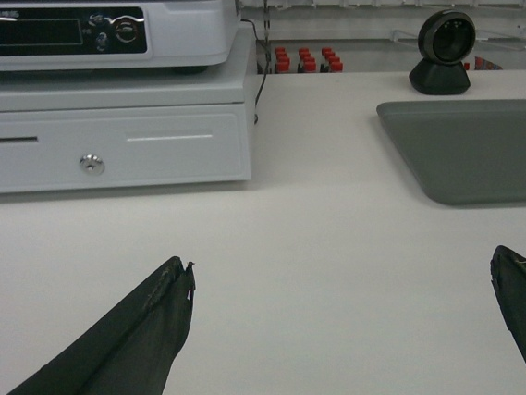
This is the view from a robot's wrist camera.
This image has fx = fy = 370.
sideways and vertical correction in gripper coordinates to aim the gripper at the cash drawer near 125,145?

172 mm left; 79 mm down

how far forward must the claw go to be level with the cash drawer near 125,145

Approx. 243 mm

